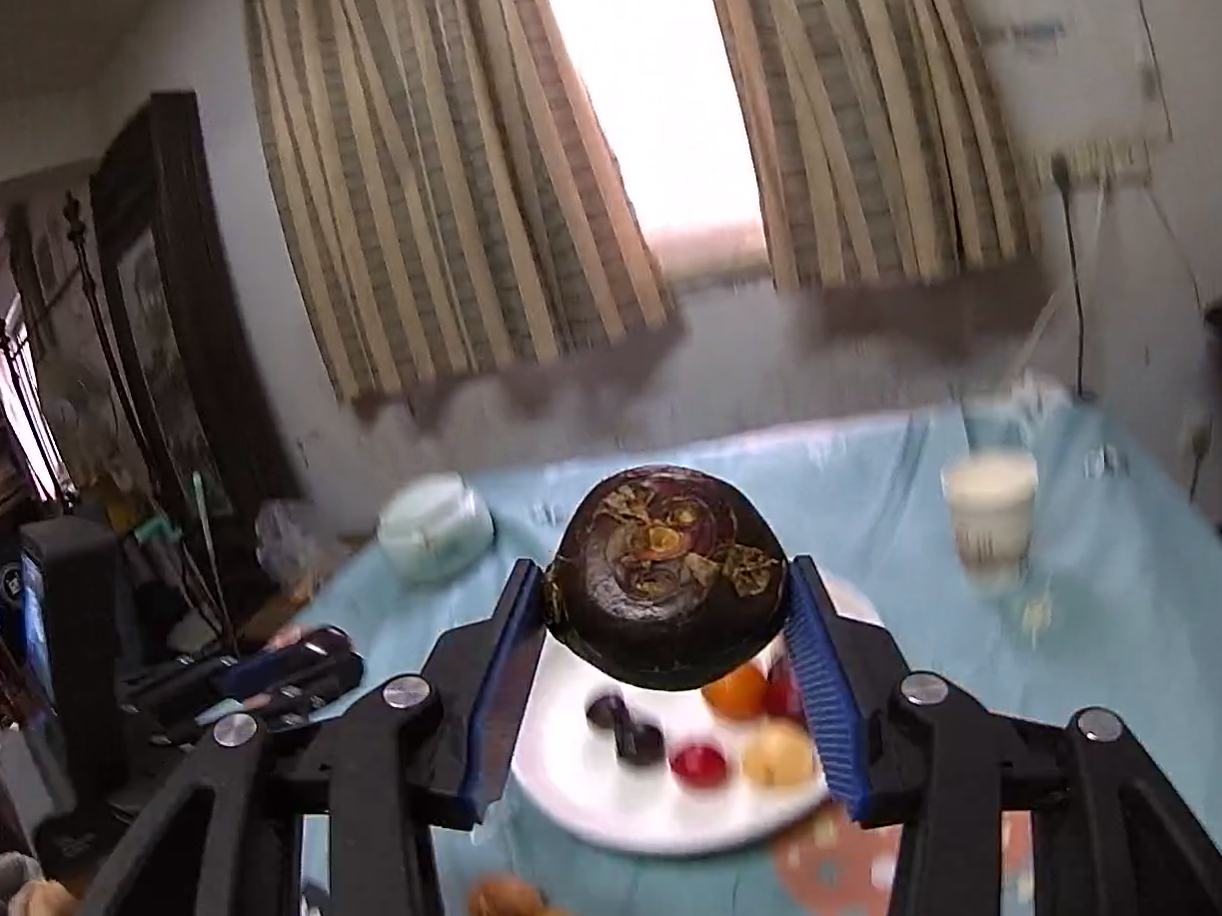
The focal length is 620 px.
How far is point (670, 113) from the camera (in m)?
1.038
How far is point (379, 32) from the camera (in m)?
1.022
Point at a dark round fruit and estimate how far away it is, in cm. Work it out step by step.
Position in the image: (666, 574)
Opposite edges: (564, 534), (780, 628)
Size in pixels = sqrt((780 - 564)^2 + (628 - 534)^2) = 236 px
Actual size: about 4.5 cm
Distance from the camera = focal length * actual size / size in pixels = 620 * 4.5 / 236 = 11.8 cm
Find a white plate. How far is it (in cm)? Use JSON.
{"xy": [636, 814], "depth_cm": 30.8}
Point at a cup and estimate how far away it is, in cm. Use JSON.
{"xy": [987, 510], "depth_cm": 37.1}
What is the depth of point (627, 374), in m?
1.259
